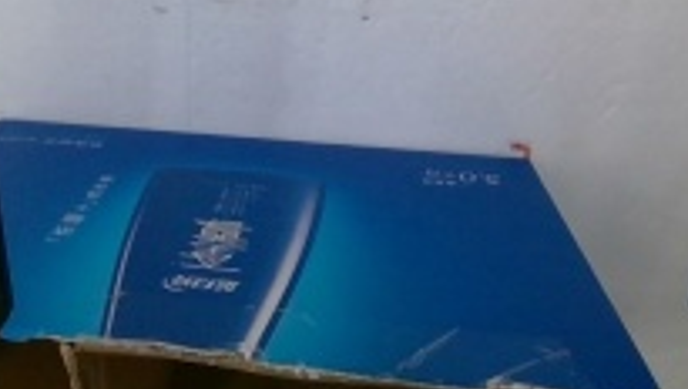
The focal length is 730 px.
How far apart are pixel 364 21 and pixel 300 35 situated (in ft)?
0.09

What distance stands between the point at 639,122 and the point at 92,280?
242 millimetres

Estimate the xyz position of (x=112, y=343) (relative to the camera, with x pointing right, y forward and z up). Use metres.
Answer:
(-0.058, 0.179, -0.037)

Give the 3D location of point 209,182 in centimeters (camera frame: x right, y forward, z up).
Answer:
(-5.2, 27.7, 0.5)

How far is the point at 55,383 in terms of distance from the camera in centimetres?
30.4

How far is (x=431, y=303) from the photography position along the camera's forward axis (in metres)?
0.21

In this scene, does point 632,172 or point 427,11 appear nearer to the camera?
point 427,11

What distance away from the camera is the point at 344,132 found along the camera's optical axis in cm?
32.9

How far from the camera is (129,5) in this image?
0.30m

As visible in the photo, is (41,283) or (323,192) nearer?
(41,283)

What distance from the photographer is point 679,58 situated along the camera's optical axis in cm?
31.6

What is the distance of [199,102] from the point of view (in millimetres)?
322

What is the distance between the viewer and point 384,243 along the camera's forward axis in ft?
0.80

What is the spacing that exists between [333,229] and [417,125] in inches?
3.76

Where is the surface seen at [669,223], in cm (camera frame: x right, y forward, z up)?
(14.9, 34.8, -1.3)

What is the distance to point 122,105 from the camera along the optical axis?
0.32 meters

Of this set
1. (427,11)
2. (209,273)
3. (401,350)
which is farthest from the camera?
(427,11)

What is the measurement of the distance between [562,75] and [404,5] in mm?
75

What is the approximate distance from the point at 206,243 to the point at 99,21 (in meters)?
0.13

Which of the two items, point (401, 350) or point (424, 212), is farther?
point (424, 212)

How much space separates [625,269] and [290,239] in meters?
0.19

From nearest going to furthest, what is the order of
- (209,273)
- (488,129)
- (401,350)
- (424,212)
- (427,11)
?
1. (401,350)
2. (209,273)
3. (424,212)
4. (427,11)
5. (488,129)

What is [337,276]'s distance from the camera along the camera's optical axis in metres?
0.22
